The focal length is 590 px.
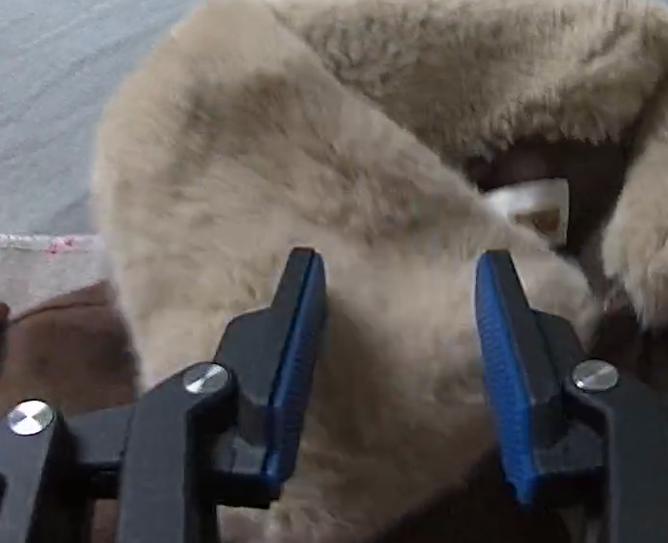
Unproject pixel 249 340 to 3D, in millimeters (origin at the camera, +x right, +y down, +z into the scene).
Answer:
(-14, 12, 94)

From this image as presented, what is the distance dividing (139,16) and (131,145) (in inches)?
6.22

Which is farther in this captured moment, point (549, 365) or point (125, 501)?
point (549, 365)

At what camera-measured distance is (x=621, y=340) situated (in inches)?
6.51

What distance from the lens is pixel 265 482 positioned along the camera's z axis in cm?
7.5

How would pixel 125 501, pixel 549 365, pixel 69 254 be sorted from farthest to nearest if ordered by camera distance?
pixel 69 254, pixel 549 365, pixel 125 501

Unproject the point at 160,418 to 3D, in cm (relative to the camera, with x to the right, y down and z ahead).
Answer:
(-2.4, 2.1, 7.7)

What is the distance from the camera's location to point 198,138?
13.7cm

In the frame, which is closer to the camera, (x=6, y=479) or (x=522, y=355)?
(x=6, y=479)

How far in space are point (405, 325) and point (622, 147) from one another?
0.306ft

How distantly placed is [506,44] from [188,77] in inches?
3.62

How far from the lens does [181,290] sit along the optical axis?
0.128 m

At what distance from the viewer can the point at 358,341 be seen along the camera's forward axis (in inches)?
4.83

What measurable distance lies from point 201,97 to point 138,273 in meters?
0.046

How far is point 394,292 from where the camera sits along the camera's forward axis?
12.7 cm

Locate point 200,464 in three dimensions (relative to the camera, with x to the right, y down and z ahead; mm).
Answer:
(-18, 26, 73)

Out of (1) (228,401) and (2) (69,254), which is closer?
(1) (228,401)

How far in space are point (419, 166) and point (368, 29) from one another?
49mm

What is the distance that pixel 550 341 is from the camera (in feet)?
0.300

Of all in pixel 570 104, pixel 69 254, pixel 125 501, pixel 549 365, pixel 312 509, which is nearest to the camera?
pixel 125 501

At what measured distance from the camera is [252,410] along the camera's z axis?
0.080 meters

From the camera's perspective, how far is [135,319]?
12.9 centimetres

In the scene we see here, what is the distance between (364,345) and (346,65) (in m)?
0.079
